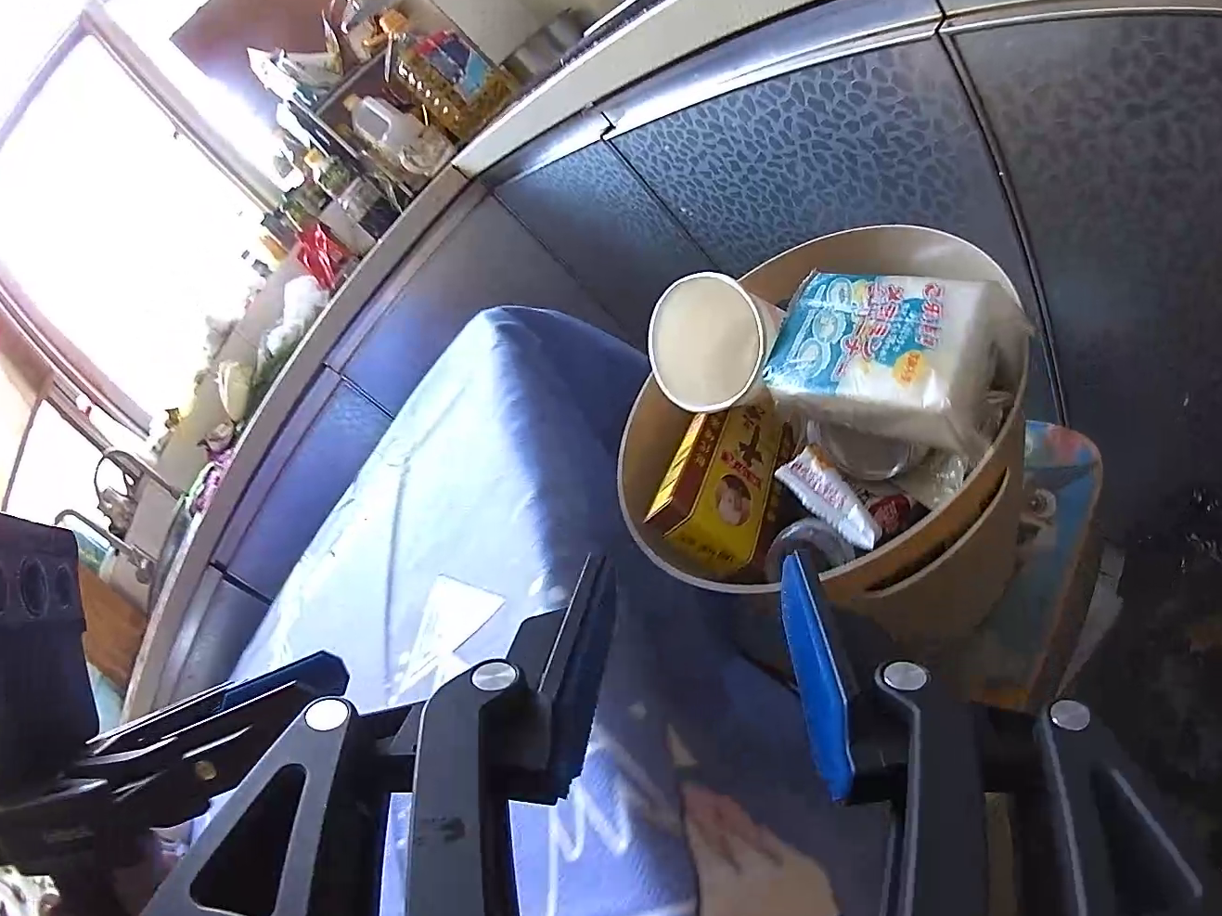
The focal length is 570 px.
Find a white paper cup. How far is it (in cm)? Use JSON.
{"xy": [708, 355], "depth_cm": 27.8}
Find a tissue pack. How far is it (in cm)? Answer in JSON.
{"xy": [889, 351], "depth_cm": 20.3}
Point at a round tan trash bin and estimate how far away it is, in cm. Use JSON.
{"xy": [945, 574], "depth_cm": 21.5}
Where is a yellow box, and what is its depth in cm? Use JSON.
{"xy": [717, 495], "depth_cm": 25.8}
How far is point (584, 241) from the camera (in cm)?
75.8
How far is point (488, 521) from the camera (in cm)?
26.9
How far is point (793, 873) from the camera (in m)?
0.145
